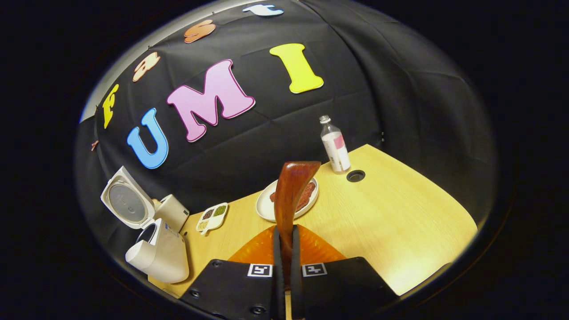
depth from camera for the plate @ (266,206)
0.414 meters

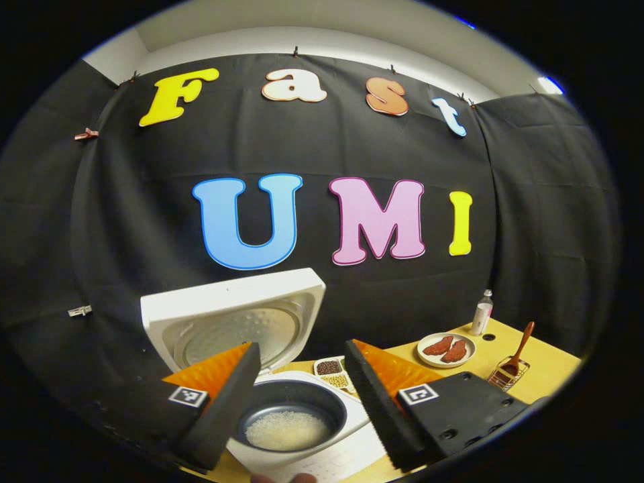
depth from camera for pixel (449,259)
0.713 meters

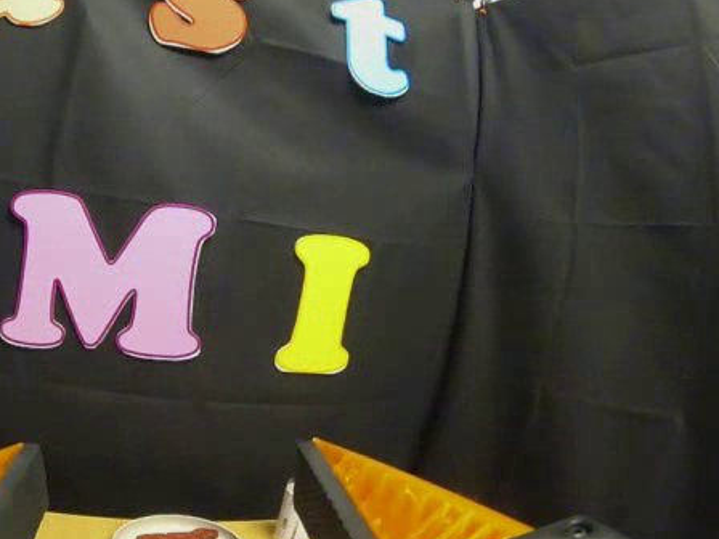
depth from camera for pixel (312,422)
1.001 meters

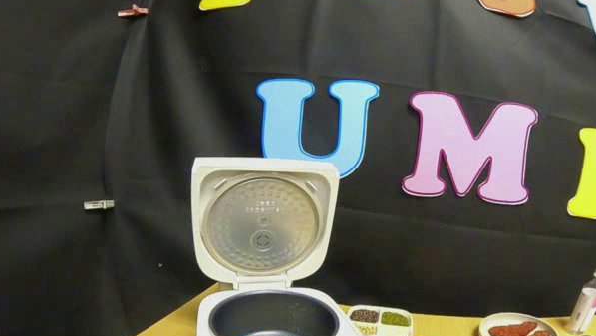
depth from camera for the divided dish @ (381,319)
0.675 meters

